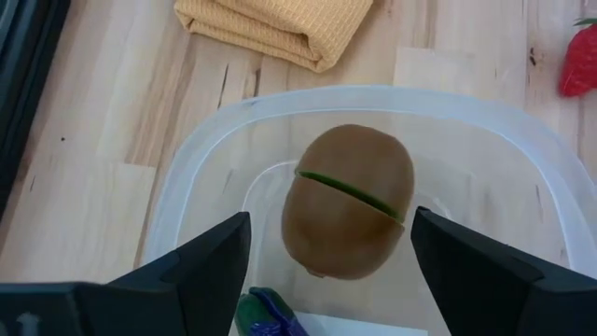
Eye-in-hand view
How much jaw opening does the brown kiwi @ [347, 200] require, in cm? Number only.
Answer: 5
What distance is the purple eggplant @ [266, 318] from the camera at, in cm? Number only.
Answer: 13
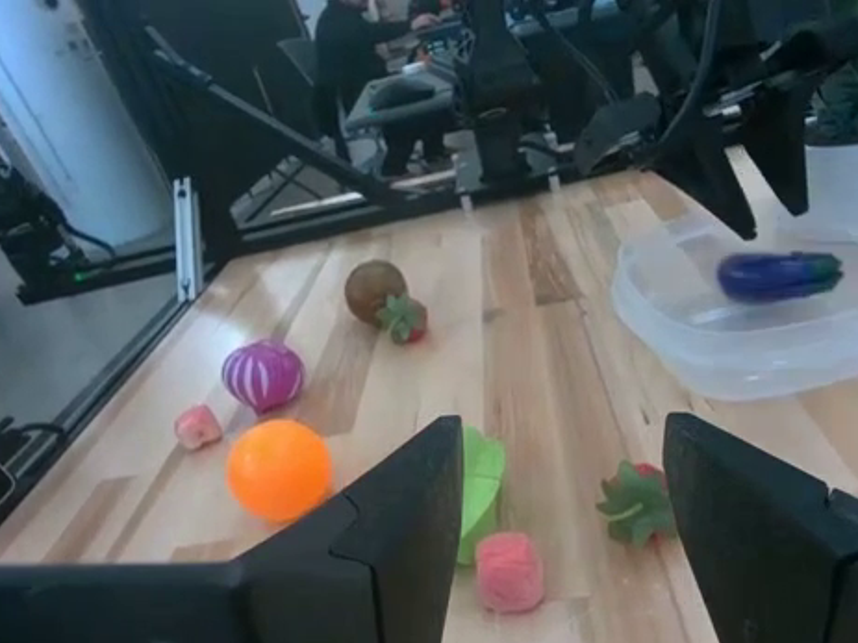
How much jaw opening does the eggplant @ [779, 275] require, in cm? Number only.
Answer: 3
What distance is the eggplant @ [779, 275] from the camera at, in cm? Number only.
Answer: 39
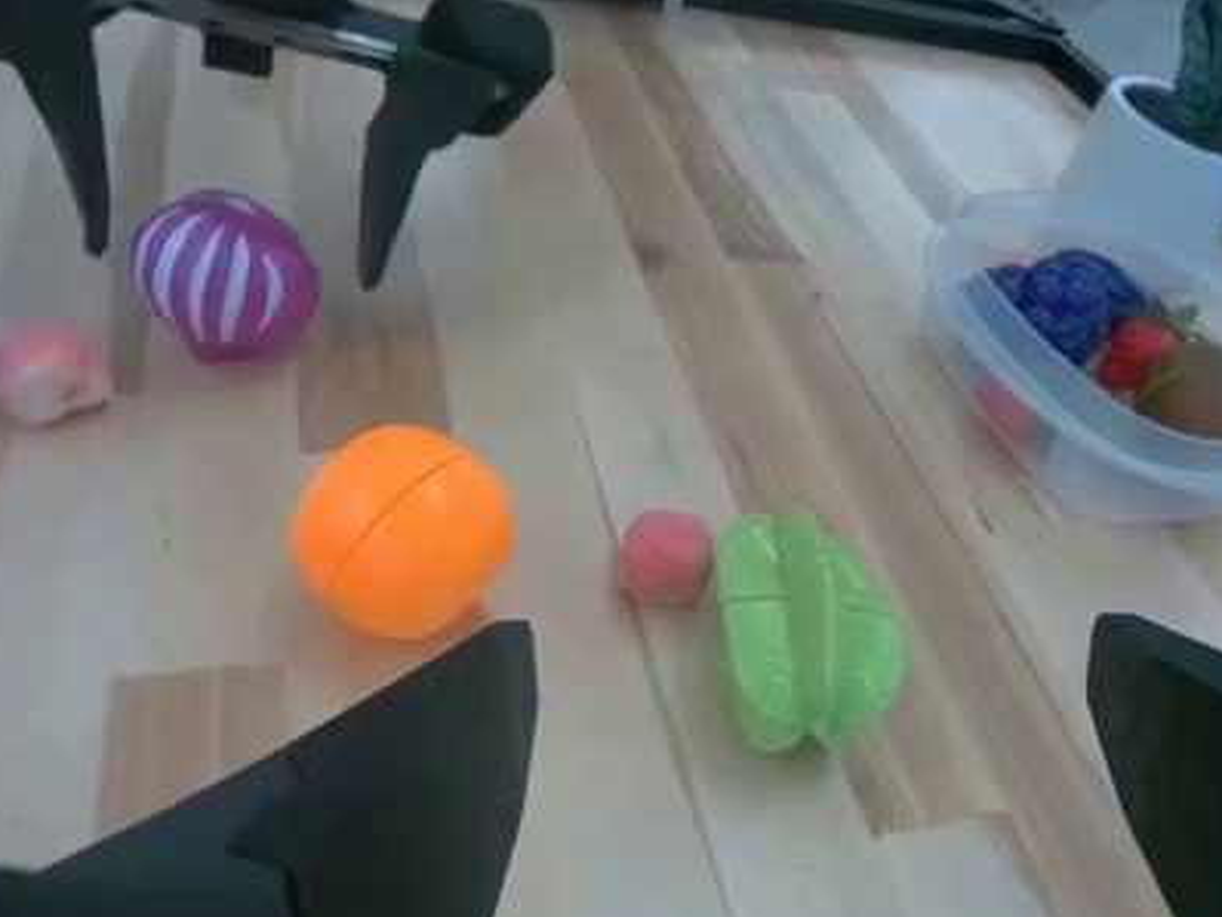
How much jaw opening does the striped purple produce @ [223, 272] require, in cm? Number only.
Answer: 5
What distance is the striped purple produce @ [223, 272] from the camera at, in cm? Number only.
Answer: 29
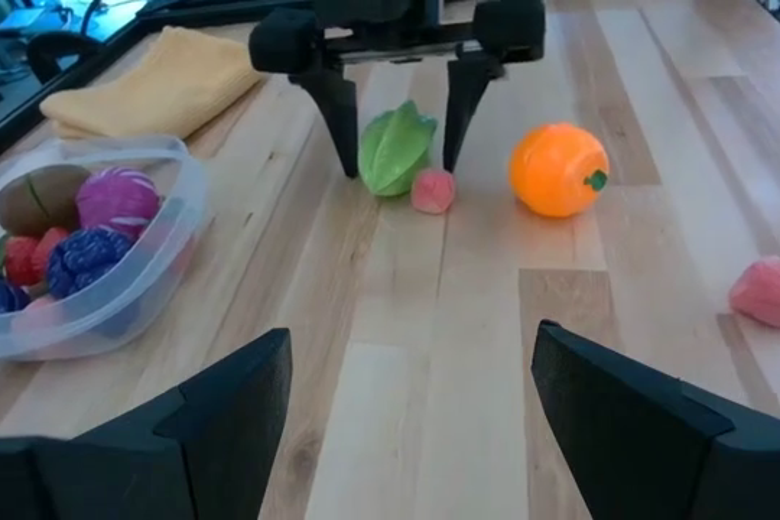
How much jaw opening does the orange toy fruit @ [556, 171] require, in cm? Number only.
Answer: 6
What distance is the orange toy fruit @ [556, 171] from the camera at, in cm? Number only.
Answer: 27
